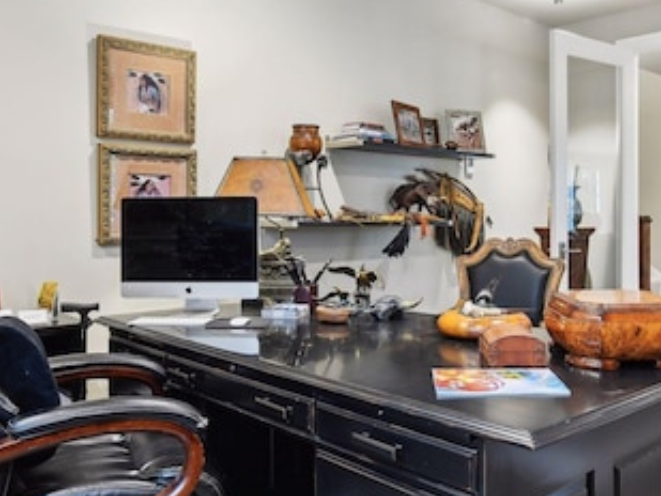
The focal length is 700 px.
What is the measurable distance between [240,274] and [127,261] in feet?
1.48

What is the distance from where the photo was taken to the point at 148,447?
203 cm

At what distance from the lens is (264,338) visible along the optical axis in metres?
2.21

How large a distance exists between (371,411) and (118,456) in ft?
2.79

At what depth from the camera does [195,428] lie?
168 cm

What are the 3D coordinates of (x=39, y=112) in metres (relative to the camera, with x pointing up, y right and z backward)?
(0.57, -1.20, -3.07)

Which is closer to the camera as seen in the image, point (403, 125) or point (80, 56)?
point (80, 56)

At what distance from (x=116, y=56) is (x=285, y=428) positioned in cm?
213

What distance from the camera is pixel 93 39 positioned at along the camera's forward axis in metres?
3.19

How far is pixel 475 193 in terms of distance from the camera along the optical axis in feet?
16.1

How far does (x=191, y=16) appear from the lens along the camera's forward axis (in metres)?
3.50

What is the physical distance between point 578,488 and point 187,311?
5.89 ft

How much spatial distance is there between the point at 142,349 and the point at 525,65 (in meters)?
3.85

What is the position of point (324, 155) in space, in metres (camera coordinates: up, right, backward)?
(0.53, -0.02, -4.01)

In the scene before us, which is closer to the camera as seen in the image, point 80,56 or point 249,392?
point 249,392

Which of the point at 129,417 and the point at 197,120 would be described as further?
the point at 197,120

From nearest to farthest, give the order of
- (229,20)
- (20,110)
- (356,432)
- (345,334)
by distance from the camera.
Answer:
(356,432) → (345,334) → (20,110) → (229,20)

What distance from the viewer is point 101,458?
199 cm

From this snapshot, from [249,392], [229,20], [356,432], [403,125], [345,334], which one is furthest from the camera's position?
[403,125]

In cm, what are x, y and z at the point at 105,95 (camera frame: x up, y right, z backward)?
(68, -97, -321)

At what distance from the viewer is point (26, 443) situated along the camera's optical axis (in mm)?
1559

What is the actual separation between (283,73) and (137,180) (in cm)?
104

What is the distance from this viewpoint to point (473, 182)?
488 cm
